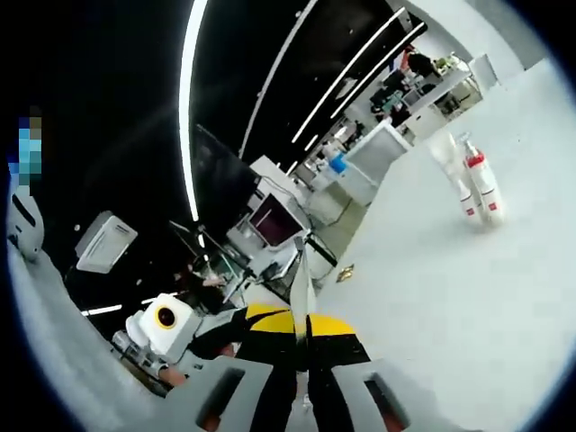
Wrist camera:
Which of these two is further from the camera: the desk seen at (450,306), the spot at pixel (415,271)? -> spot at pixel (415,271)
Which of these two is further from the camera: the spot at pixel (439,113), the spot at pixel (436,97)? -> spot at pixel (439,113)
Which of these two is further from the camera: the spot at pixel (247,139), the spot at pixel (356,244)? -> spot at pixel (247,139)
